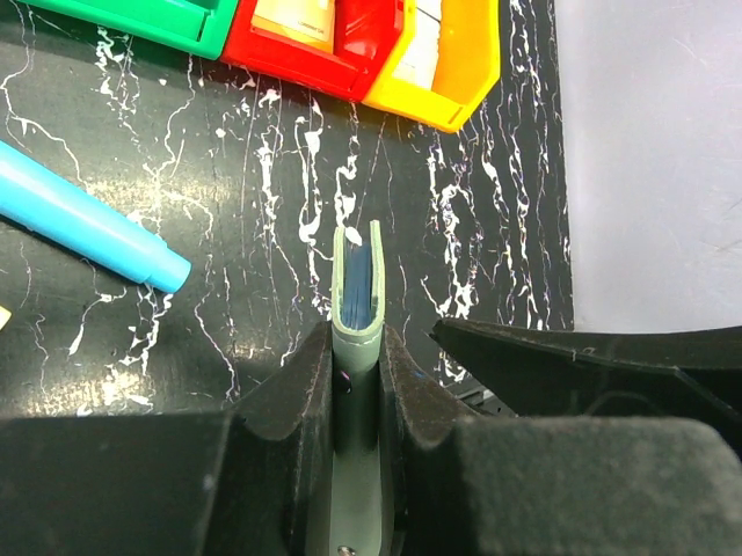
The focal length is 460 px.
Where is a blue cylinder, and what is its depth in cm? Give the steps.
Pixel: (42, 202)
Endpoints: (69, 249), (99, 200)
Apparent span = √((99 - 69)² + (249 - 200)²) = 57 px
Actual span ≈ 3.2 cm
Depth = focal length × actual span / apparent span = 460 × 3.2 / 57 = 25.8 cm
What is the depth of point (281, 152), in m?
0.36
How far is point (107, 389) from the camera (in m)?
0.29
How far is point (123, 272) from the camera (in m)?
0.28
